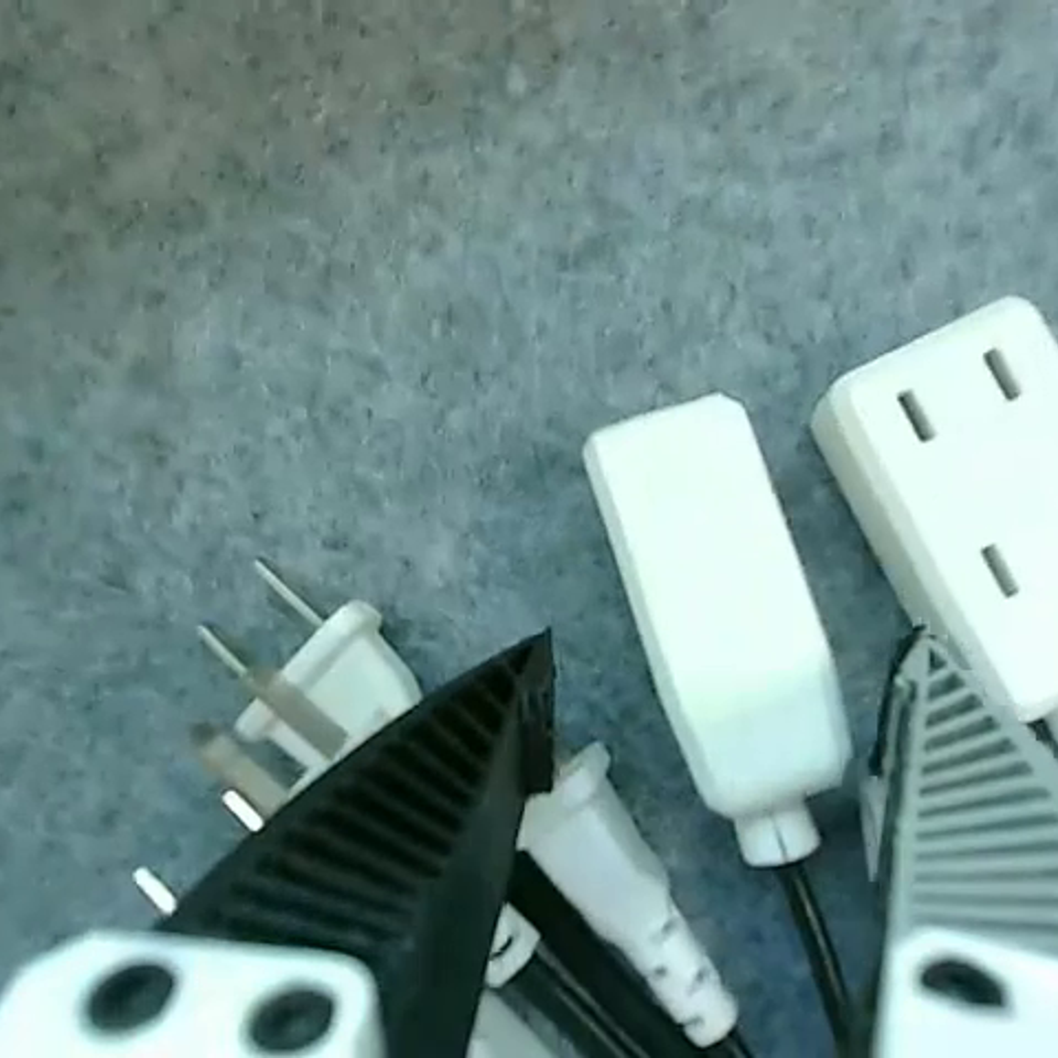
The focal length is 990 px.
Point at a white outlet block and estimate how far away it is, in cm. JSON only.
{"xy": [717, 607], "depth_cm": 12.6}
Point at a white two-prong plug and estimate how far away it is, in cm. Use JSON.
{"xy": [311, 686], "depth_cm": 14.0}
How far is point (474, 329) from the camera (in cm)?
15.4
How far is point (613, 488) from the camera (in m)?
0.130
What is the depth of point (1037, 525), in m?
0.122
